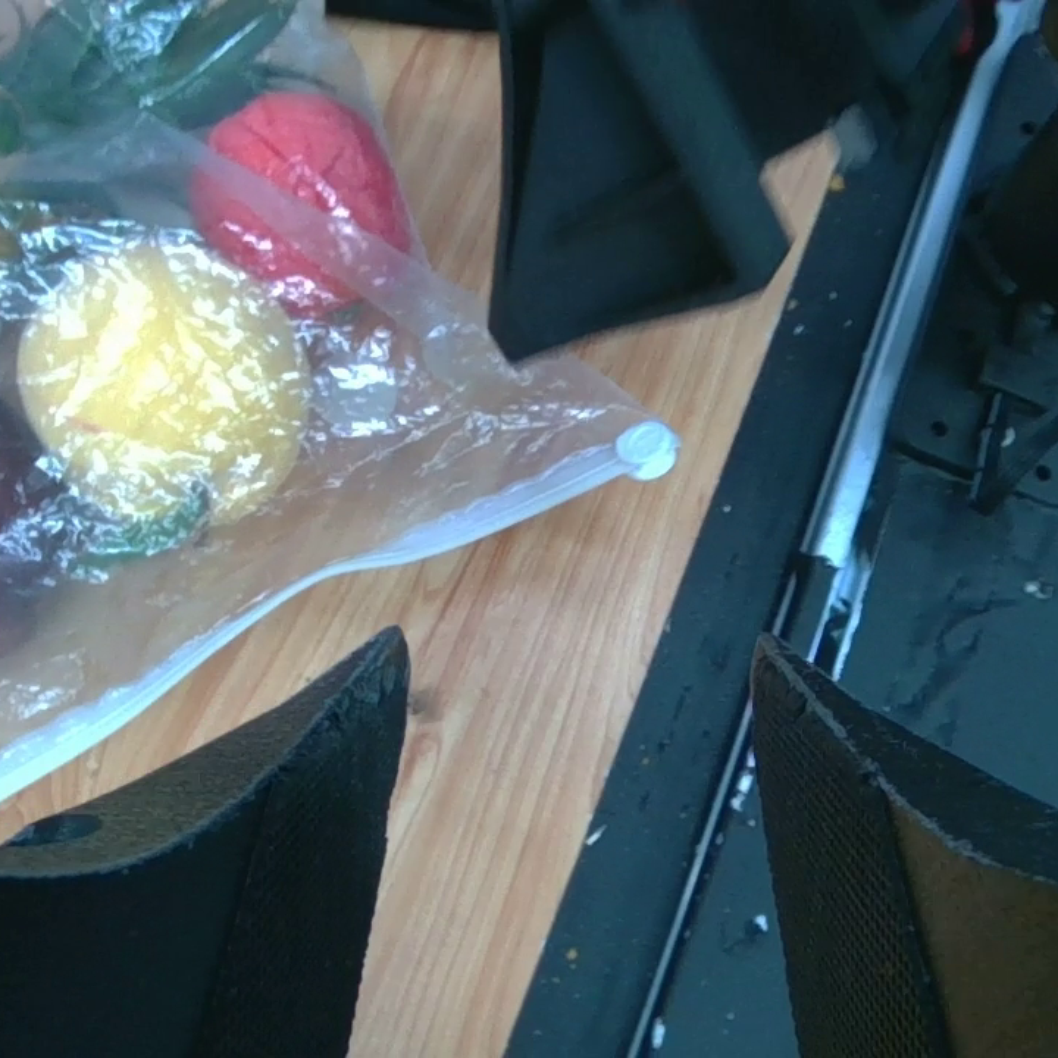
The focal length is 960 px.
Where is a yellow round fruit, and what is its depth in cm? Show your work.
Pixel: (160, 354)
Opposite edges: (116, 251), (215, 523)
Size in pixels = √((215 - 116)² + (523 - 251)²) = 289 px
True size ≈ 7.6 cm
Depth = focal length · true size / size in pixels = 960 · 7.6 / 289 = 25.2 cm
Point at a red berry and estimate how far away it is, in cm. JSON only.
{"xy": [297, 137], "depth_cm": 27.1}
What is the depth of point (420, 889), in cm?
28.6
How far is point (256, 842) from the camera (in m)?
0.080
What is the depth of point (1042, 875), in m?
0.064
